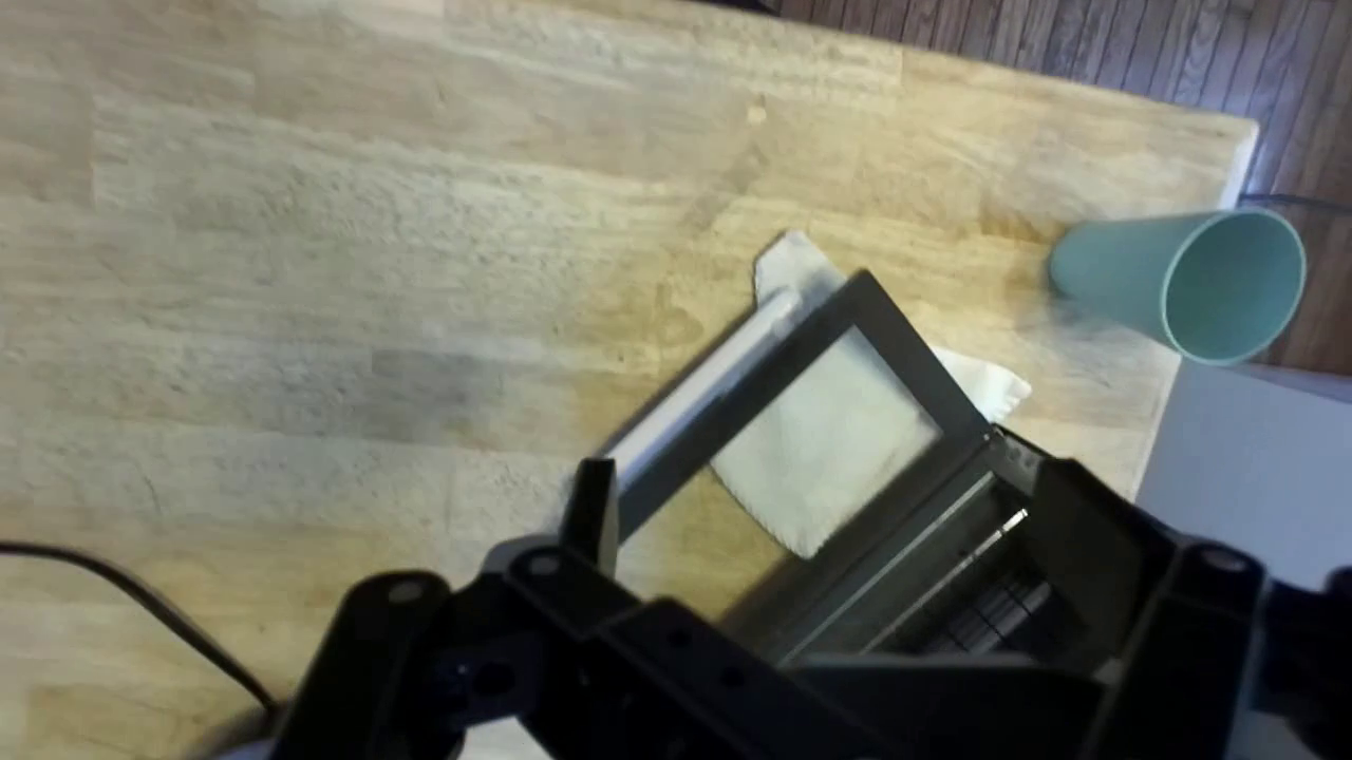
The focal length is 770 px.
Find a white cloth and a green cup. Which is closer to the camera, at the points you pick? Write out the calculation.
White cloth: pixel (824, 464), depth ~ 54.1 cm
Green cup: pixel (1120, 270), depth ~ 47.4 cm
Compare the depths: 47.4 < 54.1
Closer: green cup
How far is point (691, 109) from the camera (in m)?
0.48
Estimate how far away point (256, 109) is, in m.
0.44
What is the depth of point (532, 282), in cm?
48.9
